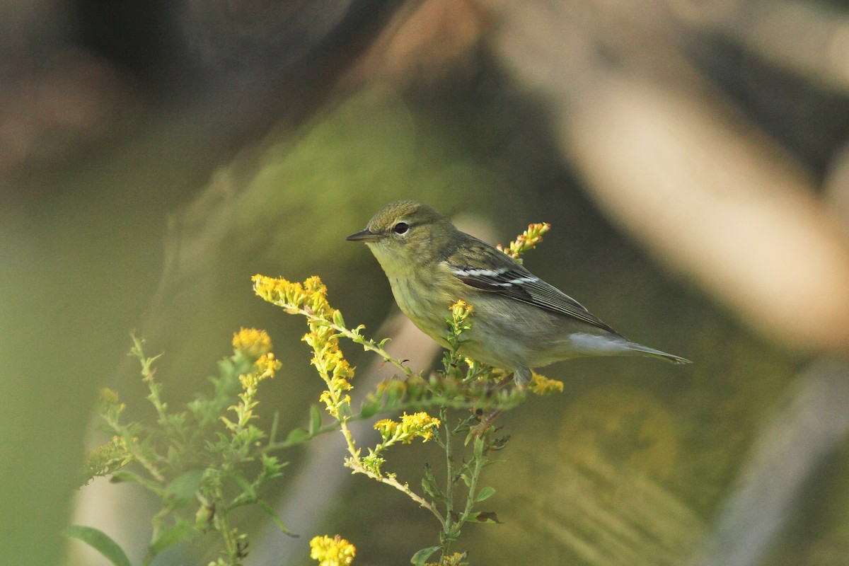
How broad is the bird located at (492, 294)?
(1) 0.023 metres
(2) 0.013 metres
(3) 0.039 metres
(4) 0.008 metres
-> (3)
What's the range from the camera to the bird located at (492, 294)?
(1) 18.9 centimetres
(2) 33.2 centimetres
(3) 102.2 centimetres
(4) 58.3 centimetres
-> (2)
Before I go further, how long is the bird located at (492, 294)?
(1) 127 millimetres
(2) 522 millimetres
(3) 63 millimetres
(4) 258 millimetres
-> (1)
